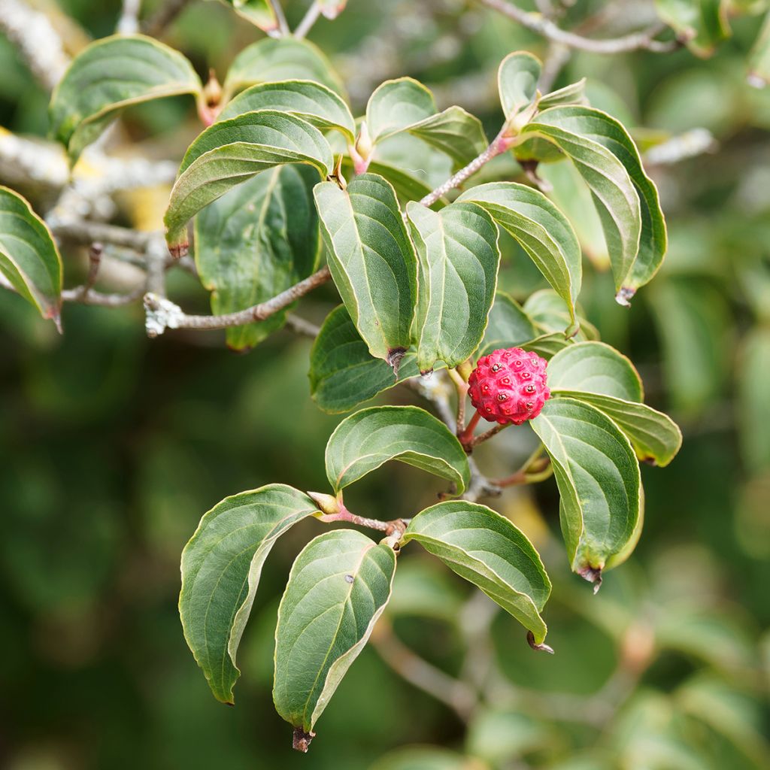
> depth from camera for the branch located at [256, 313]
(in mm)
About 346 mm from the camera.
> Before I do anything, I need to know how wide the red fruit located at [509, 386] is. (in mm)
I'd put it at 20 mm.
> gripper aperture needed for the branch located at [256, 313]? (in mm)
Around 4 mm across.
